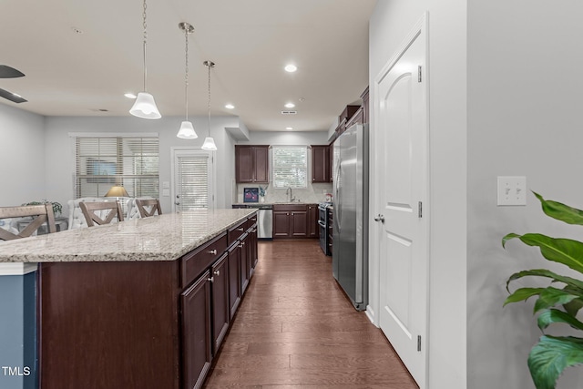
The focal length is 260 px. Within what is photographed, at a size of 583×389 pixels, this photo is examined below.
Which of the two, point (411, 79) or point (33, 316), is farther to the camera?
point (411, 79)

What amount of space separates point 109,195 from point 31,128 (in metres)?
2.09

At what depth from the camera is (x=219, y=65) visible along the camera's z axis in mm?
3295

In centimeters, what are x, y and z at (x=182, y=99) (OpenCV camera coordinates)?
(-190, -165, 453)

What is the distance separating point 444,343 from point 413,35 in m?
1.66

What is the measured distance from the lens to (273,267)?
394 cm

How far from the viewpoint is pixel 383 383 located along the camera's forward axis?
1.54 m

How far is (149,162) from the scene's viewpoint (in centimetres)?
548

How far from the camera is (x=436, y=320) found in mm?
1297

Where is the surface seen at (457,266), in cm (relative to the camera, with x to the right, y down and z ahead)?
(73, 32, 114)

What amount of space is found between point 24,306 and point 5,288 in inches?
3.7

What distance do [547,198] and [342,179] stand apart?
76.3 inches

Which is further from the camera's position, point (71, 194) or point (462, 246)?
point (71, 194)

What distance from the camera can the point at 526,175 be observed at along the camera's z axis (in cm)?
109

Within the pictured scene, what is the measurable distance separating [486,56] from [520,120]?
0.30m

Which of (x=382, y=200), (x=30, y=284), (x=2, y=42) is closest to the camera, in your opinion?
(x=30, y=284)

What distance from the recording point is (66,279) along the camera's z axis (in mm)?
1054

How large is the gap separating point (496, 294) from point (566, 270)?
12.7 inches

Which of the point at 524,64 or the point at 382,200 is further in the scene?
the point at 382,200

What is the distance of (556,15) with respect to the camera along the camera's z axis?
1081 mm

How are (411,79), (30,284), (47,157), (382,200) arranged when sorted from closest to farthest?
(30,284) → (411,79) → (382,200) → (47,157)

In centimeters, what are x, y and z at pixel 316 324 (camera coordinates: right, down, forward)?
(21, 111, 223)

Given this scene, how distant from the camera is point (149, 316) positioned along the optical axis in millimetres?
1068
